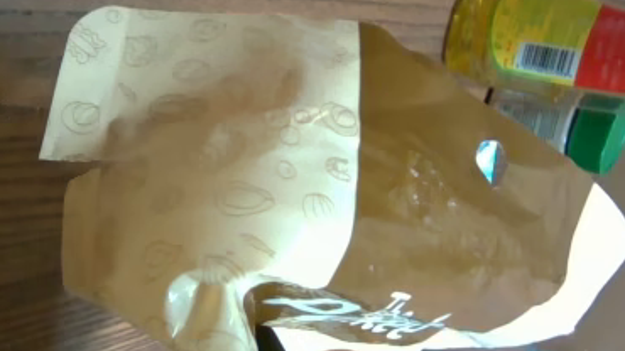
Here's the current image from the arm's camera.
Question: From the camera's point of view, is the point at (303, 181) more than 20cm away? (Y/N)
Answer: N

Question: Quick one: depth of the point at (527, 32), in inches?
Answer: 12.8in

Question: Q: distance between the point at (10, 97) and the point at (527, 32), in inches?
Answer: 10.9in

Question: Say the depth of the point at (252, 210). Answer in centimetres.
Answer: 8.2cm

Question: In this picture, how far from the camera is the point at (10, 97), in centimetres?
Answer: 14.8cm

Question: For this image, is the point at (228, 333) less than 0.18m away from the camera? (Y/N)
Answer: Y

